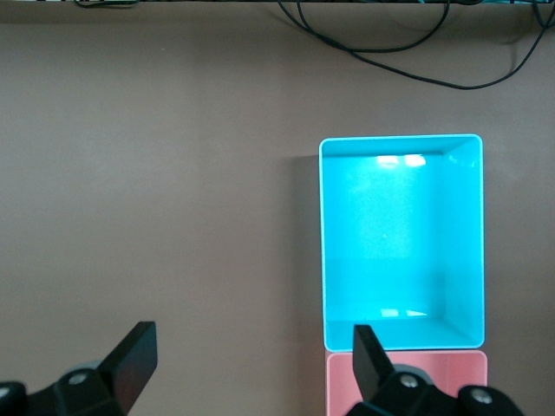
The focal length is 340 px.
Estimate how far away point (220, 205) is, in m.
0.60
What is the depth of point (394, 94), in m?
0.59
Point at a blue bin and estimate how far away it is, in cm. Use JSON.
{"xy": [401, 198], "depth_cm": 59.3}
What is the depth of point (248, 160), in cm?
59.4
